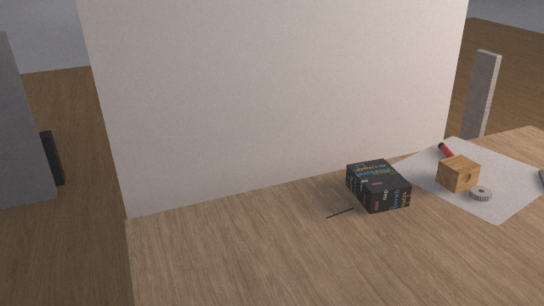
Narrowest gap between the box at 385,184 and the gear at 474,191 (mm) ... 147mm
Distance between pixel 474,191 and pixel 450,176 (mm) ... 59mm
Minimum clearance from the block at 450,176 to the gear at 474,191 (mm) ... 8mm
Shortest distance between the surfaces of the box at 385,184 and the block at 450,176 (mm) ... 113mm
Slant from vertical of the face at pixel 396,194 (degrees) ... 0 deg
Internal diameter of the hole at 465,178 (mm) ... 28mm
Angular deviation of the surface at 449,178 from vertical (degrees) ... 0 deg
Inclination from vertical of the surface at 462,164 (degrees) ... 90 deg
